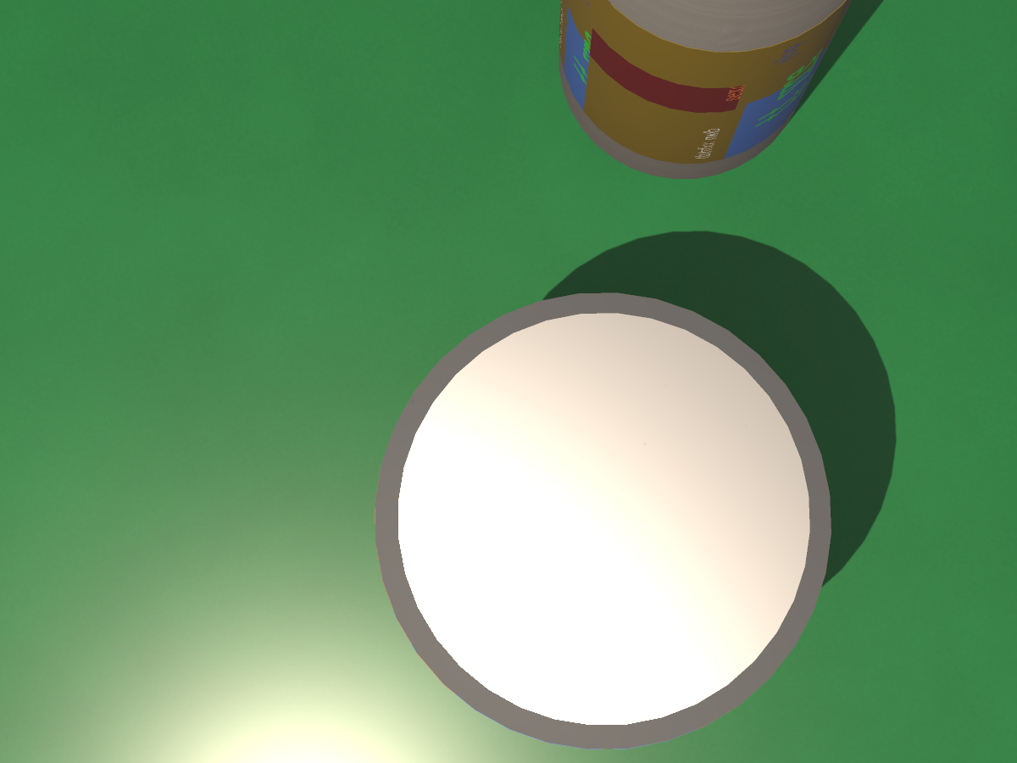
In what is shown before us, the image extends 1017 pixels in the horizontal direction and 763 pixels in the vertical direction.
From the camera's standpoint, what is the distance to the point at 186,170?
1.443ft

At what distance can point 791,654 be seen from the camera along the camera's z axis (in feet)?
1.396

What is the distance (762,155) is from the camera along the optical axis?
439 mm

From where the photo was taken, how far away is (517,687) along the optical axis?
1.038ft

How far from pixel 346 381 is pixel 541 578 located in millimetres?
126

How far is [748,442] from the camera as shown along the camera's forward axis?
32.1 centimetres

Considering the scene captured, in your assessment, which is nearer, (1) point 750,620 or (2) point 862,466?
(1) point 750,620

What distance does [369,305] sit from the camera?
43.6cm

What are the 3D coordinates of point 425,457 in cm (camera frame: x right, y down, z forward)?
(-1.3, 1.2, 32.1)

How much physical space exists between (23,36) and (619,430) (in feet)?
0.639

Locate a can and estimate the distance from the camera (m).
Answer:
[602,520], 0.320 m

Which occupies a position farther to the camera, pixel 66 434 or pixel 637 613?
pixel 66 434

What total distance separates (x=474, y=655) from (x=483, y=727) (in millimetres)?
111

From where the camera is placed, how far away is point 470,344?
0.326m

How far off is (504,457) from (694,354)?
0.035 m

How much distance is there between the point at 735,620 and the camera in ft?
1.042

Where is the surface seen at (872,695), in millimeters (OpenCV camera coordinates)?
(77, 67, 424)

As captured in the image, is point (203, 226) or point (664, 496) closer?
point (664, 496)
